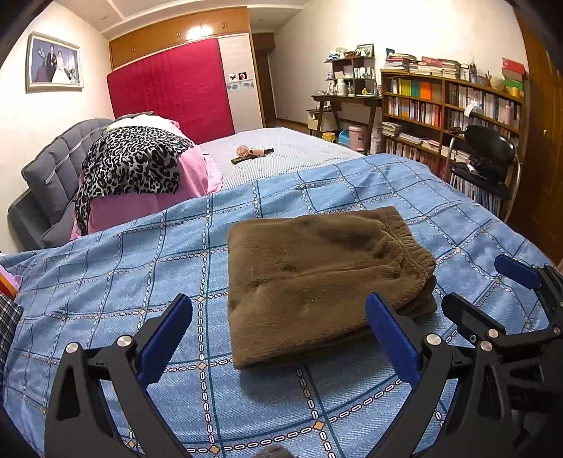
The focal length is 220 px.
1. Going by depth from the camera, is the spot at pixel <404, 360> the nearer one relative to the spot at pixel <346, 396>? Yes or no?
Yes.
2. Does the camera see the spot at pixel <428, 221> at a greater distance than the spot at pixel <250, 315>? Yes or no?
Yes.
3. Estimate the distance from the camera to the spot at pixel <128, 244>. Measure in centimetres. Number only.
47.5
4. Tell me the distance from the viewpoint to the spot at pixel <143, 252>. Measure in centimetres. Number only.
46.6
